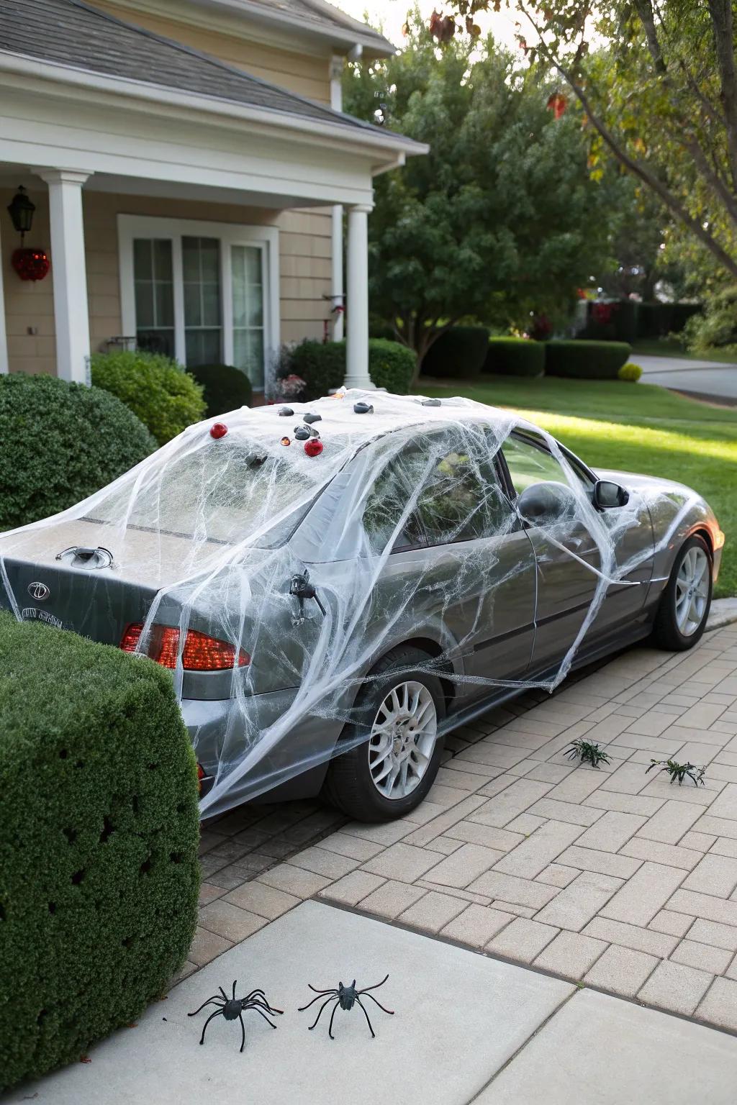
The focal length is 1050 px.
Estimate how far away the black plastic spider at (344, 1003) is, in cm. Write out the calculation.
Opposite edges: (308, 1027), (393, 1015)
Physical span ~ 25.3 cm
Apparent span = sqrt((393 - 308)**2 + (1027 - 1015)**2) = 86 px
Distance from the camera = focal length * physical span / apparent span = 1050 * 25.3 / 86 = 308.9 cm
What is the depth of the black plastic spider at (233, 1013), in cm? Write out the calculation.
Opposite edges: (200, 1045), (263, 991)
Physical span ~ 24.9 cm
Apparent span = sqrt((263 - 200)**2 + (1045 - 991)**2) = 83 px
Distance from the camera = focal length * physical span / apparent span = 1050 * 24.9 / 83 = 315.0 cm
